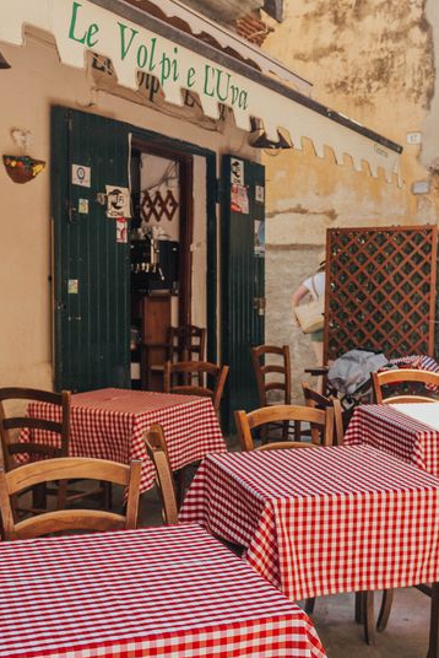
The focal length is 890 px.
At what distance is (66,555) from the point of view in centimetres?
221

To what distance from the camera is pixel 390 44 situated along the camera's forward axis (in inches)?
394

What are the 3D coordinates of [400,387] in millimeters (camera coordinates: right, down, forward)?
(1422, 457, 6947)

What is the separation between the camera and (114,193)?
260 inches

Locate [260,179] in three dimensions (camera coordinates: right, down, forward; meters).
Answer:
(0.41, -1.47, 8.79)

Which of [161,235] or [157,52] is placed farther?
[161,235]

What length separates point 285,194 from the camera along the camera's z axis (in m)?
10.8

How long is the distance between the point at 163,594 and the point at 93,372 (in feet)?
15.0

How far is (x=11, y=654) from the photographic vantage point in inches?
63.8

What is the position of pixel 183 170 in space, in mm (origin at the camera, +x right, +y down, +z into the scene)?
(-323, -1440, 8105)

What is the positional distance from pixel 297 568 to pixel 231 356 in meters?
5.42

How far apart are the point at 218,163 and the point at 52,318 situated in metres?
2.77

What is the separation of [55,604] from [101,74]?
526 cm

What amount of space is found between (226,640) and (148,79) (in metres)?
5.62

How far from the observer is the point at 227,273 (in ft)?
26.6

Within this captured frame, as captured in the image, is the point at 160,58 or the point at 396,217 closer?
the point at 160,58

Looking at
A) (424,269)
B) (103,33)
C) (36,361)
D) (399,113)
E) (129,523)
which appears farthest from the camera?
(399,113)

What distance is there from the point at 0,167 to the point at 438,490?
3791 mm

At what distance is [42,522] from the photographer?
2.46m

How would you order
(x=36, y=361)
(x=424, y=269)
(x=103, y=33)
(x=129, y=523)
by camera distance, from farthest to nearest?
(x=424, y=269)
(x=36, y=361)
(x=103, y=33)
(x=129, y=523)

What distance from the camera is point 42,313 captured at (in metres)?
6.04

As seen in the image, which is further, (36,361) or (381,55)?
(381,55)

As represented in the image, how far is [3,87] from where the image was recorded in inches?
224
